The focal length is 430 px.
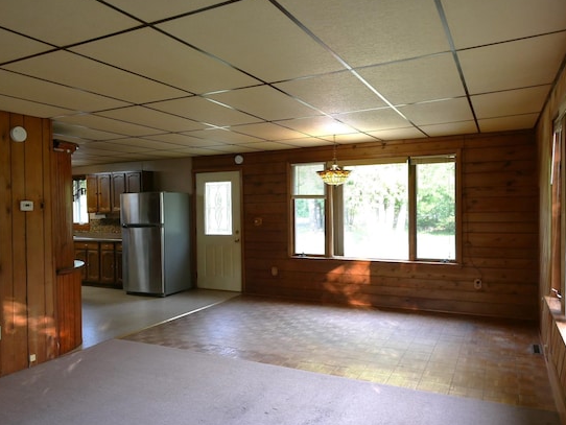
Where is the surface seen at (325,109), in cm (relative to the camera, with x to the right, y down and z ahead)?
(36, -90, 374)

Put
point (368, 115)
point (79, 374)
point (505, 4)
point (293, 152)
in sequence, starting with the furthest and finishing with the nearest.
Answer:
point (293, 152) → point (368, 115) → point (79, 374) → point (505, 4)

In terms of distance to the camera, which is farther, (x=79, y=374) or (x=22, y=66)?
(x=79, y=374)

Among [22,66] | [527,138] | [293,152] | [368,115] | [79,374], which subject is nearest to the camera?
[22,66]

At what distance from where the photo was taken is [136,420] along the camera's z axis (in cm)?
268

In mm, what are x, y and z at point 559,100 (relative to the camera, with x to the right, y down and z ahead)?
(1803, -730, 2883)

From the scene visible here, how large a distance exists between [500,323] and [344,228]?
2259 millimetres

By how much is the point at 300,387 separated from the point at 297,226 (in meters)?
3.42

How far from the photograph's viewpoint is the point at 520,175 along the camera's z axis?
509 centimetres

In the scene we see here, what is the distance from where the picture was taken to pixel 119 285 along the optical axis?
23.7 feet

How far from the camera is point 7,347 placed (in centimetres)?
342

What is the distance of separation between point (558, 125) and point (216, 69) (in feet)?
7.99

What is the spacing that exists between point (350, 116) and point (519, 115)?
5.36ft

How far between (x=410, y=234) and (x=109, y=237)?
5.34 meters

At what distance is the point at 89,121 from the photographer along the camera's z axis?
3.97 m

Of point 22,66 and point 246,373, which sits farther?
point 246,373

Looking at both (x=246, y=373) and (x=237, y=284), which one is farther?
(x=237, y=284)

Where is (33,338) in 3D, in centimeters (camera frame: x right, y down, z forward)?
(-219, 111, 364)

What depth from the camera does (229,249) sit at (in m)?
6.84

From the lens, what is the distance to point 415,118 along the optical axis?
14.0 feet

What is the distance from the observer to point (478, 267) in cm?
529

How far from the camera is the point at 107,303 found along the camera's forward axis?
6.12 meters

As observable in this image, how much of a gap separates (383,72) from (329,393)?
88.6 inches
